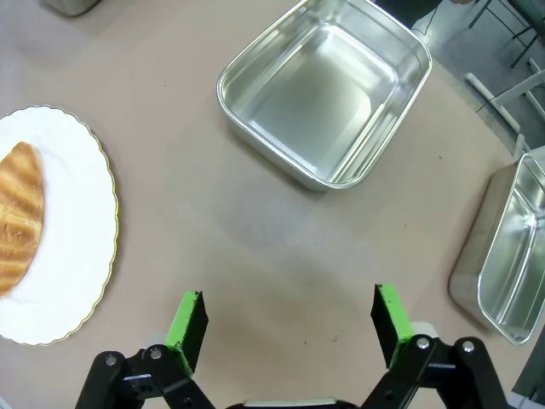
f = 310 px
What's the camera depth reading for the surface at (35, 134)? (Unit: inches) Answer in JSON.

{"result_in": 8.7}

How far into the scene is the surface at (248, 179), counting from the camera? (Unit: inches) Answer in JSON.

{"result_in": 10.1}

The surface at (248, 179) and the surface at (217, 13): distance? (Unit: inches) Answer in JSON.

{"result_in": 7.3}

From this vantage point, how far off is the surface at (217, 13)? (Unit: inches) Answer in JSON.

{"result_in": 10.7}

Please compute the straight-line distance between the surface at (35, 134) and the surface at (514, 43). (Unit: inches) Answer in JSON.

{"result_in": 110.0}

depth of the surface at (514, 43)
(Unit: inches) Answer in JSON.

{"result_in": 62.2}

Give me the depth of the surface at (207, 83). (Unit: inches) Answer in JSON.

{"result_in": 10.3}

